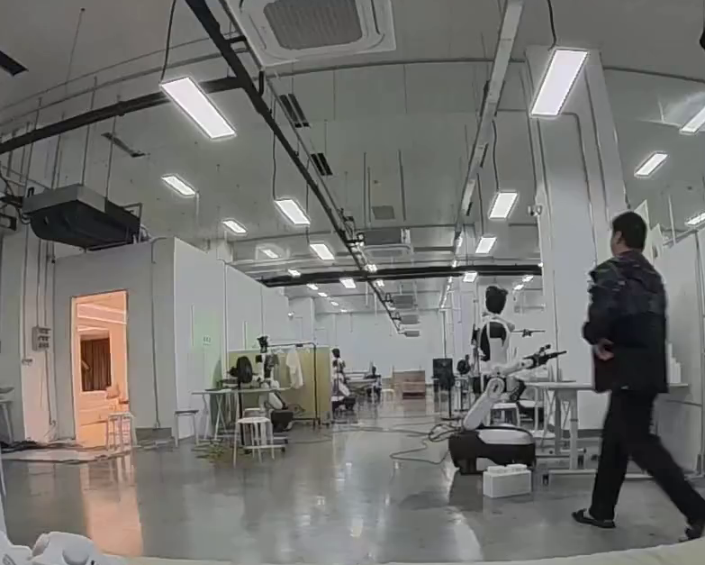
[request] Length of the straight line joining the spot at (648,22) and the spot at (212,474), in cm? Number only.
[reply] 681.7
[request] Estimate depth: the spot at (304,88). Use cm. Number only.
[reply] 687.6
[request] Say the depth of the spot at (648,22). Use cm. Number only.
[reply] 491.3
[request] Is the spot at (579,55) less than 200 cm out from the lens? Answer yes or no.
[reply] no
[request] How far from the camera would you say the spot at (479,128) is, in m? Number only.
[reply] 6.699
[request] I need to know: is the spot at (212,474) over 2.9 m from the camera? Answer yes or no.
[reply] yes
